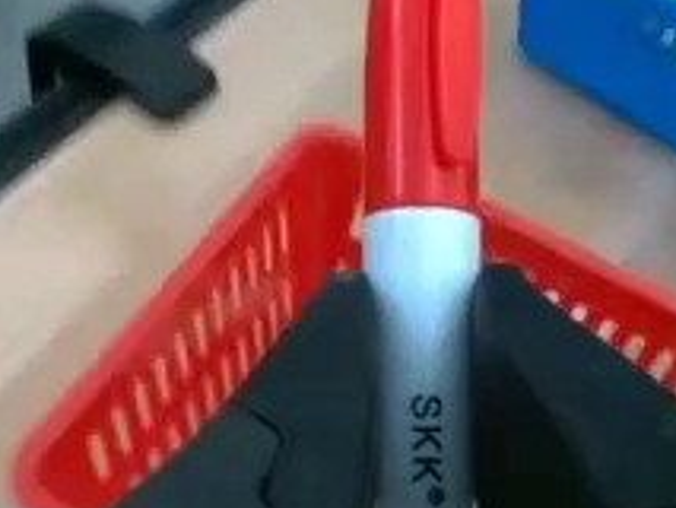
[request] Determine the distance from point 423,128 to point 230,246. [centimetres] Tell me briefly.
[reply] roughly 12.2 centimetres
[request] What depth does the camera see point 518,46 at (centimetres)? Tell me briefly.
[reply] Roughly 35.4 centimetres.
[request] depth of point 652,452
[centimetres] Tell me briefly.
[reply] Point 652,452 sits about 6.9 centimetres away.
[request] Find the distance between point 652,452 and point 271,182. [centimetres] Tell me briefly.
[reply] That's roughly 17.1 centimetres.
